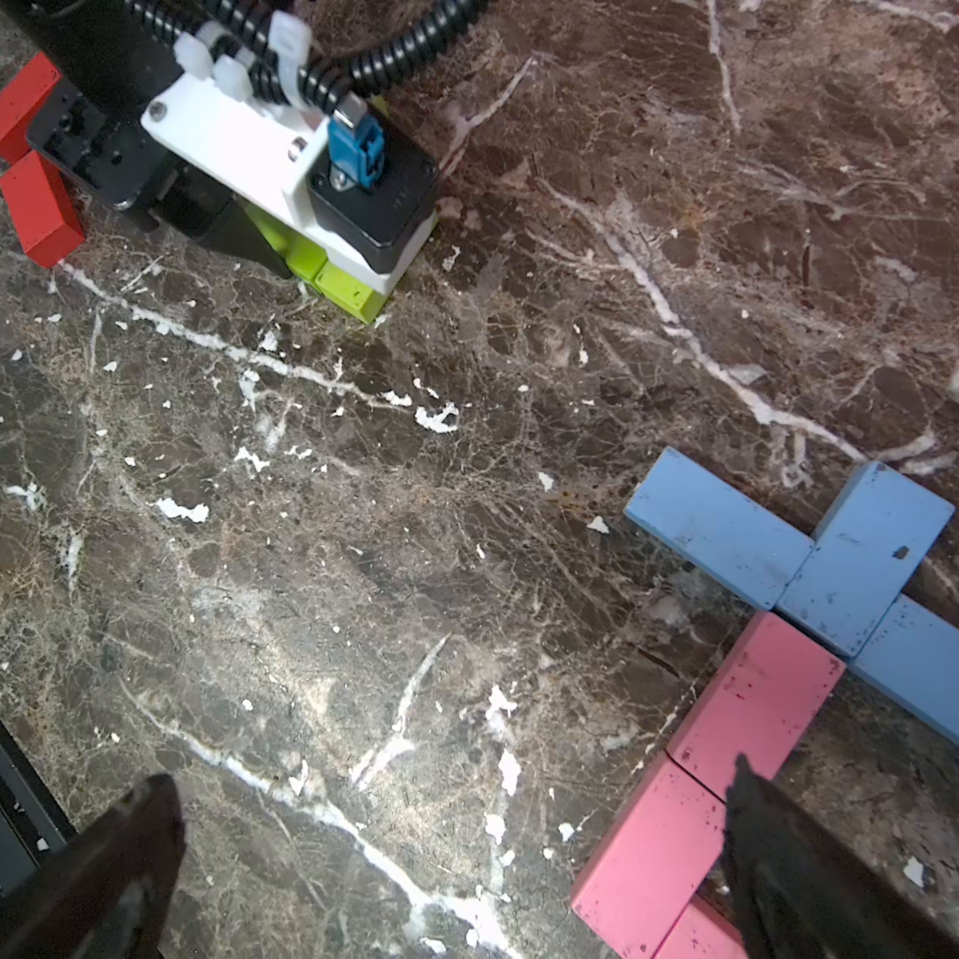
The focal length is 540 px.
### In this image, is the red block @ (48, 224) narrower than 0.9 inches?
no

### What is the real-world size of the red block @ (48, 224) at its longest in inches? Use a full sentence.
The real-world length of the red block @ (48, 224) comes to approximately 2.5 inches.

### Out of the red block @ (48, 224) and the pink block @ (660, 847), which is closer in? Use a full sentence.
The red block @ (48, 224) and the pink block @ (660, 847) differ in depth, and the closer of them is the pink block.

